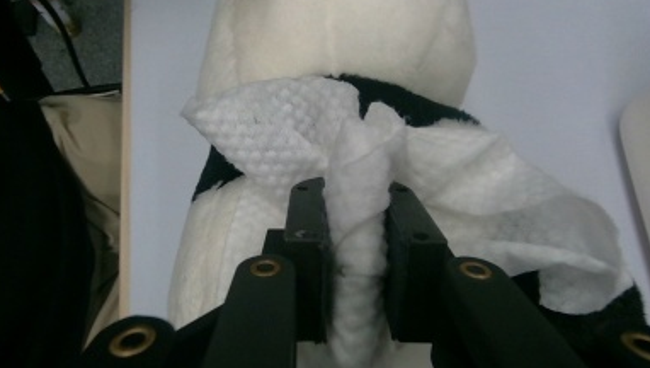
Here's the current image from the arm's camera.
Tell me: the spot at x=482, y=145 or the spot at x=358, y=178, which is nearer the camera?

The spot at x=358, y=178

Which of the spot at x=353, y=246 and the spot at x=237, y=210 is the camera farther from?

The spot at x=237, y=210

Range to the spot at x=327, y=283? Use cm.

8.3 cm

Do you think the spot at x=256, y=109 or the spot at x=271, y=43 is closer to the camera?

The spot at x=256, y=109

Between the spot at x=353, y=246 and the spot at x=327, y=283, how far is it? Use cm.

1.1 cm

